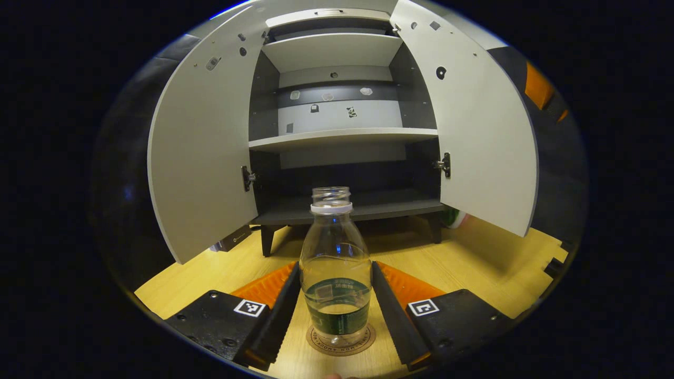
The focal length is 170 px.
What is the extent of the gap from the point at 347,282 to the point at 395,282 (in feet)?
0.12

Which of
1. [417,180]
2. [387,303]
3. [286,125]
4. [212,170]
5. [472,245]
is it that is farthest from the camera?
[286,125]

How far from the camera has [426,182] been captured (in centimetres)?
44.2

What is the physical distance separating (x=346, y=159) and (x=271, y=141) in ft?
1.03

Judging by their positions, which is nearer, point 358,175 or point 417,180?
point 417,180

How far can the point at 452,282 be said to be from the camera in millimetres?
236

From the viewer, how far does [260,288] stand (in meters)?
0.10

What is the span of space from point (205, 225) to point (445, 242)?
0.57 m

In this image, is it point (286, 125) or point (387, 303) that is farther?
point (286, 125)

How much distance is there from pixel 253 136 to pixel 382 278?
1.448 ft

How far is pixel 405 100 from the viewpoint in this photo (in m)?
0.50

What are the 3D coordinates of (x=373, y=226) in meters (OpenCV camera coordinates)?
(0.133, 0.140, 0.572)

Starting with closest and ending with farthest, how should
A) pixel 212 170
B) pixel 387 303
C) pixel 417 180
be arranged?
pixel 387 303, pixel 212 170, pixel 417 180

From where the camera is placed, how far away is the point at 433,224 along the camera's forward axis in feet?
1.29

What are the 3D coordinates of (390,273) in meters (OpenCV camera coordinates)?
(0.046, 0.078, 0.120)

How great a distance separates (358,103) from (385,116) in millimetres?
120

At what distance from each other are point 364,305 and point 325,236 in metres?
0.08

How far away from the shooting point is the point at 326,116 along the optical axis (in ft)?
1.92

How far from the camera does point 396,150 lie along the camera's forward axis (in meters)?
0.59

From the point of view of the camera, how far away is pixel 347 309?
106 mm

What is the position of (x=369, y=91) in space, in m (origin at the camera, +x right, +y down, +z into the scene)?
(0.138, -0.458, 0.563)

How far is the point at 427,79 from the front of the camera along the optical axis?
0.29 m

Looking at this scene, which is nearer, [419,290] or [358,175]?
[419,290]
